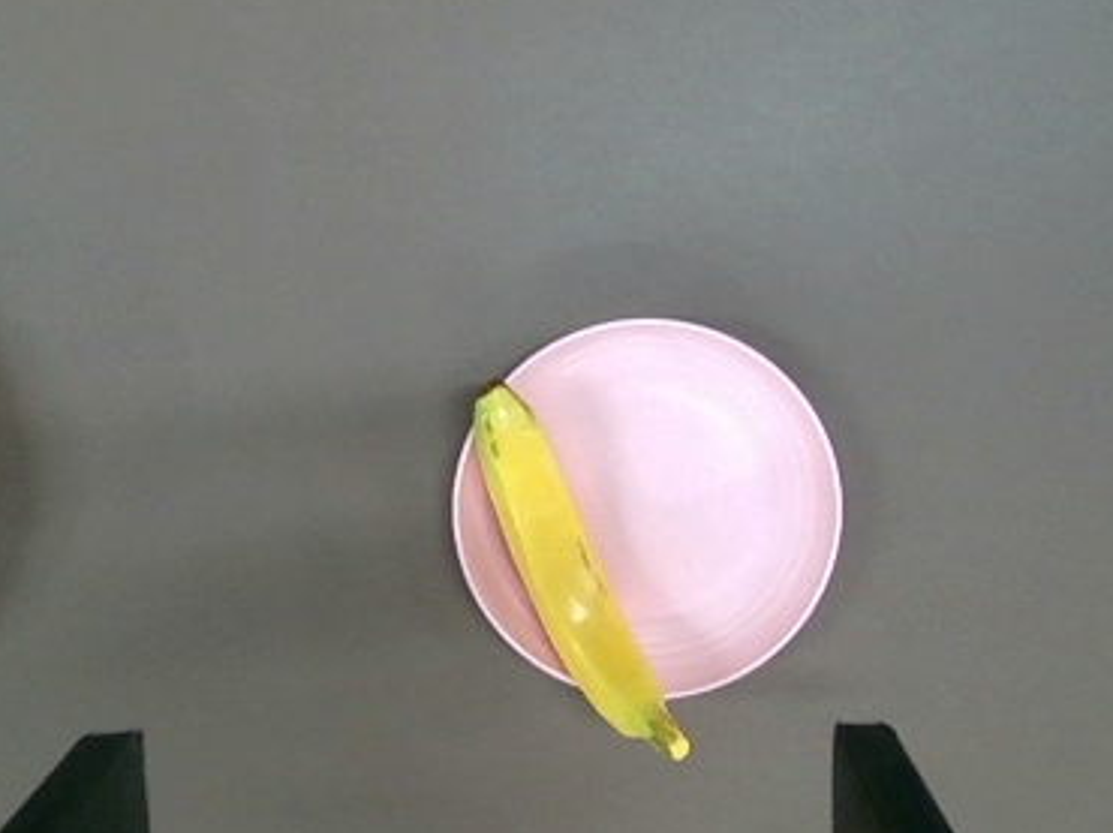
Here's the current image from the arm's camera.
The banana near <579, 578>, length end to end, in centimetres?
18.3 centimetres.
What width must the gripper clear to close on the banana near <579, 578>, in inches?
1.5 inches.
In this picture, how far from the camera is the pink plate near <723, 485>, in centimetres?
60.4 centimetres.
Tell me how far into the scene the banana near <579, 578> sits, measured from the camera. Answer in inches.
22.5 inches.
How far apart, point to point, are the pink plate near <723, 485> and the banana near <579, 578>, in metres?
0.092 metres.
